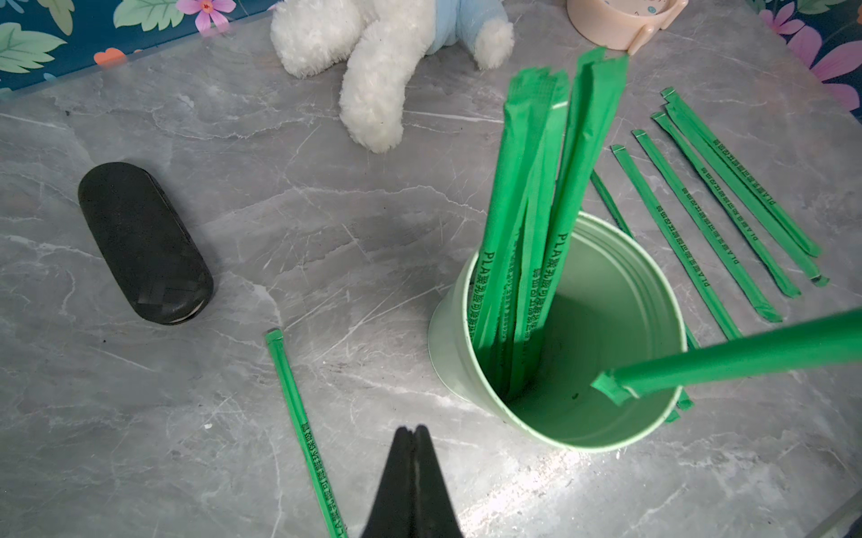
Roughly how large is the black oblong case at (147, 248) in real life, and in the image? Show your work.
True size ≈ 16.7 cm
Edge pixels: (99, 165), (188, 319)
Size in the image = √((188 − 99)² + (319 − 165)²) = 178 px
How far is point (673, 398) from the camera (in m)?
0.13
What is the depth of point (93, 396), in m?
0.26
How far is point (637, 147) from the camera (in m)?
0.35
